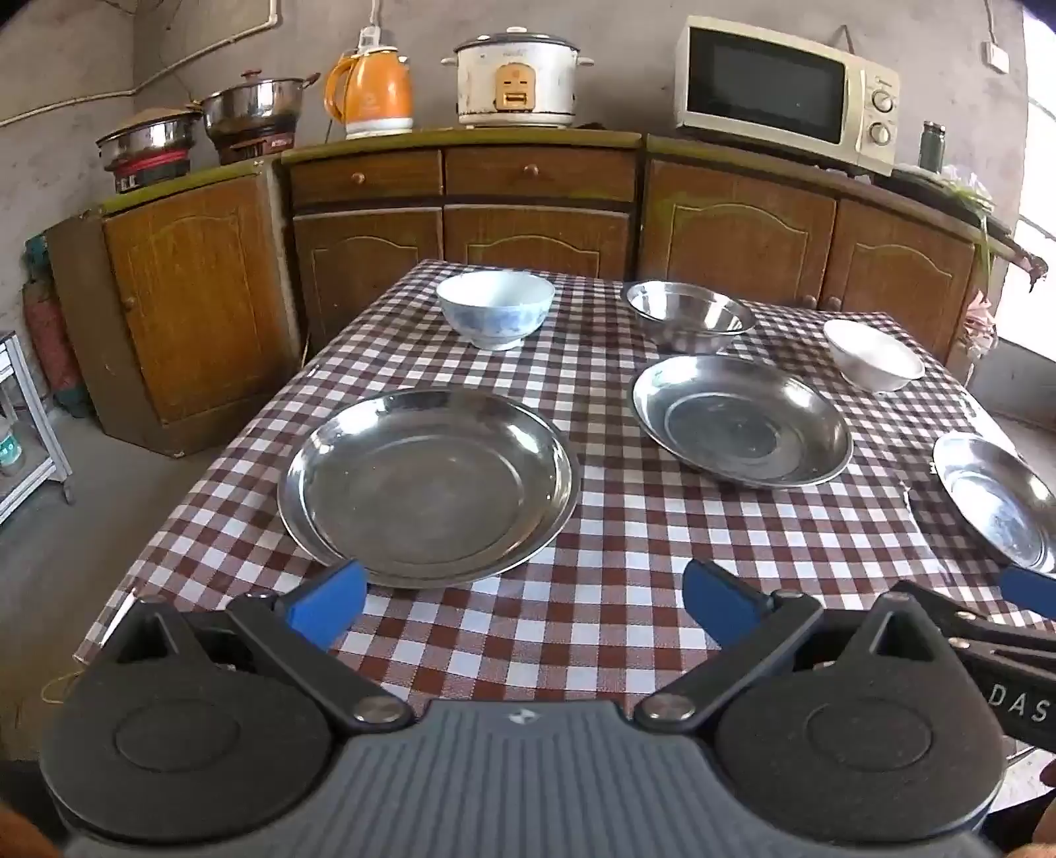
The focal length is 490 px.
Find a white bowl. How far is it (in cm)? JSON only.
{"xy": [493, 308], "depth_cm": 46.5}
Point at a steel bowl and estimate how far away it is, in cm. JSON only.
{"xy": [676, 305], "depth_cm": 59.8}
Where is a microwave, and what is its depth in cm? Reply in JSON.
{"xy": [764, 88], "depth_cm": 66.9}
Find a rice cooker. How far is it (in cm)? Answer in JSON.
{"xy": [515, 76], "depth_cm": 78.5}
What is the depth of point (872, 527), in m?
0.321
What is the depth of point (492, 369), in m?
0.505
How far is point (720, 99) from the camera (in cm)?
70.9
